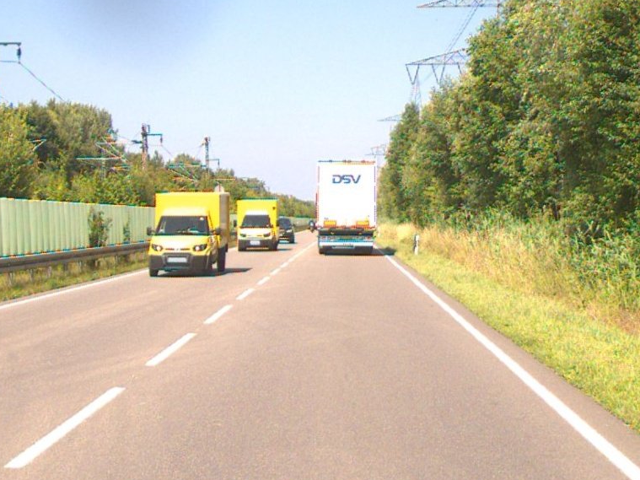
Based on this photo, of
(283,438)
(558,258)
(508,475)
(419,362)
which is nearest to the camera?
(508,475)

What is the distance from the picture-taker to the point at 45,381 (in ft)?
43.0

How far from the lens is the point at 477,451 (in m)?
9.15

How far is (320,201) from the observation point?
191 ft

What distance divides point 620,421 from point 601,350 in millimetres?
4344

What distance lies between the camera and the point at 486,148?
170ft

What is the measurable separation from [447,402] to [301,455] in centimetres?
278

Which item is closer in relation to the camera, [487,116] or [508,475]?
[508,475]

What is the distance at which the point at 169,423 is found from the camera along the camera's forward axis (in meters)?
10.4

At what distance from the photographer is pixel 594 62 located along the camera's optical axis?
99.8ft

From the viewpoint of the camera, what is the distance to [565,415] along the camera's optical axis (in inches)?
424

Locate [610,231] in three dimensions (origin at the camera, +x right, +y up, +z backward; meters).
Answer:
(6.87, 0.18, -31.94)

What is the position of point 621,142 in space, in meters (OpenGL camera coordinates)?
(6.95, 2.14, -31.11)

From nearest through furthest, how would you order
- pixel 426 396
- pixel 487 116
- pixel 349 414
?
pixel 349 414, pixel 426 396, pixel 487 116

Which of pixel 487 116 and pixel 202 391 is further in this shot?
pixel 487 116

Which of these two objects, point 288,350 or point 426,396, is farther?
point 288,350

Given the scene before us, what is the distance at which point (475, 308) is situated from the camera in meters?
23.3

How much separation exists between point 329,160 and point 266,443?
160ft

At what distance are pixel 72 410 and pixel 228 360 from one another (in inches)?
158

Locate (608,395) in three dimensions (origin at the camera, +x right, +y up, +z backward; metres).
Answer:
(2.48, -1.27, -11.61)

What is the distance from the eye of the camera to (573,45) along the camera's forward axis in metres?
31.0

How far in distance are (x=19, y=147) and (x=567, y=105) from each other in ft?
55.8

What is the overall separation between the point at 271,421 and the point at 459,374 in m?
3.70
